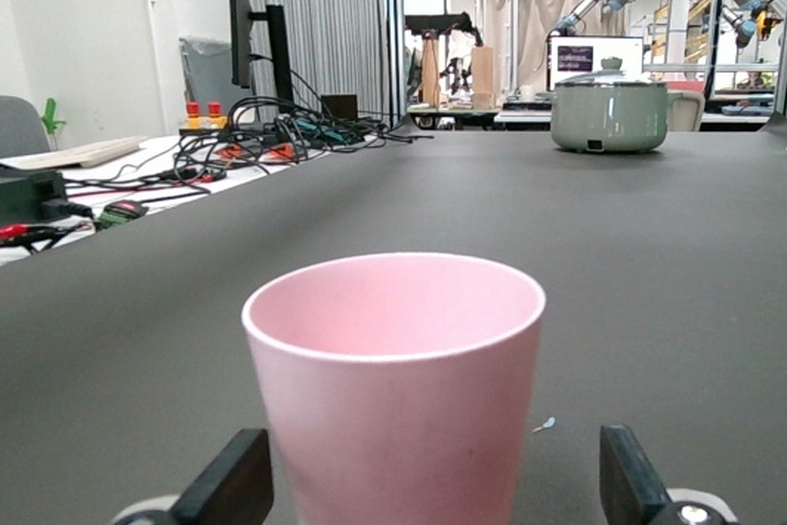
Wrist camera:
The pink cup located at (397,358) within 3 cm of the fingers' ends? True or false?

False

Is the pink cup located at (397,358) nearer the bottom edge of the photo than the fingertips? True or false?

False

